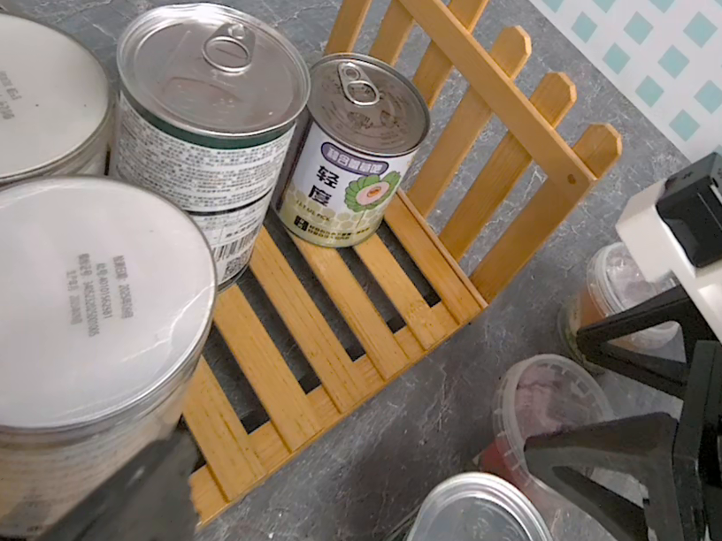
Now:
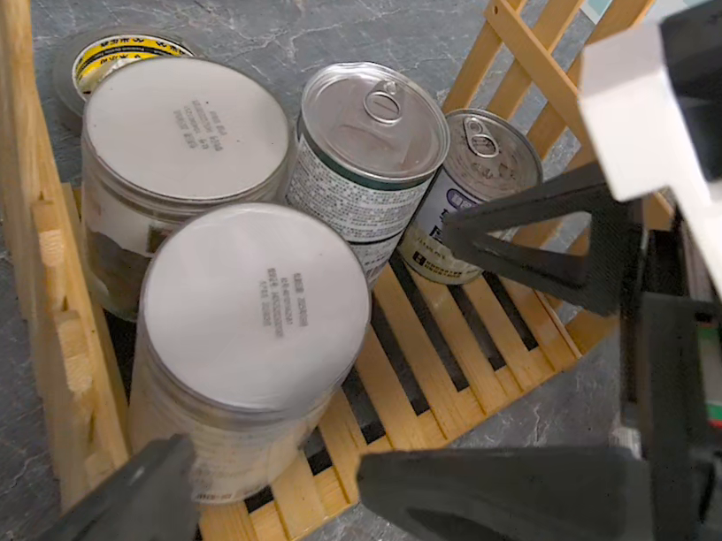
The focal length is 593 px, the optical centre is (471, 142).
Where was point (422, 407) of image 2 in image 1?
[312, 384]
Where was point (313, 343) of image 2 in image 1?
[141, 336]
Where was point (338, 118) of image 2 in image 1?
[169, 69]
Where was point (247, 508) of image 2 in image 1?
hidden
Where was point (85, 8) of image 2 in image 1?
out of view
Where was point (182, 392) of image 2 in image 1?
out of view
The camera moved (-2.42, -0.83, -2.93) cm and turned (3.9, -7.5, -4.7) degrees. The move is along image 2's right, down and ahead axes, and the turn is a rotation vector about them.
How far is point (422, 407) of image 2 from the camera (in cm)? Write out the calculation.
Match in image 1: (312, 384)
Lens distortion: small, but non-square pixels can throw off triangulation
Depth: about 34.3 cm
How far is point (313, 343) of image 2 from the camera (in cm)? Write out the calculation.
Match in image 1: (141, 336)
Lens distortion: small, but non-square pixels can throw off triangulation
Depth: about 22.5 cm
